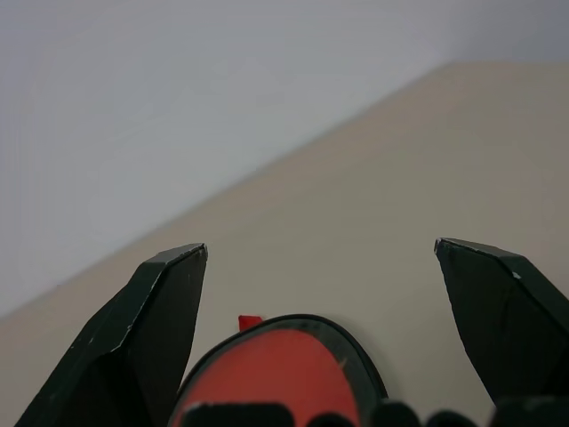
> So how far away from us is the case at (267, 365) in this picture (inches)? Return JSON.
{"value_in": 9.3}
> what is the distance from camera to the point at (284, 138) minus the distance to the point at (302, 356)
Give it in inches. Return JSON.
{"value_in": 15.8}
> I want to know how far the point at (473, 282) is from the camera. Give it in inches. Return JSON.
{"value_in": 3.3}
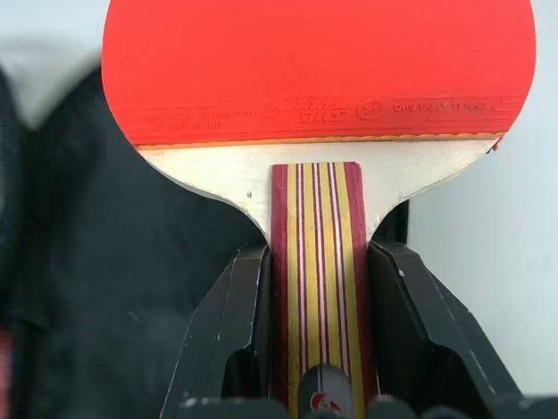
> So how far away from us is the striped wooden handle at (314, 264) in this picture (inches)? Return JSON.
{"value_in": 3.4}
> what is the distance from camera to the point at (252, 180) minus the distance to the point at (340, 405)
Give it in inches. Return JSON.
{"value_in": 1.2}
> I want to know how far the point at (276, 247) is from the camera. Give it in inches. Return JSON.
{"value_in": 3.6}
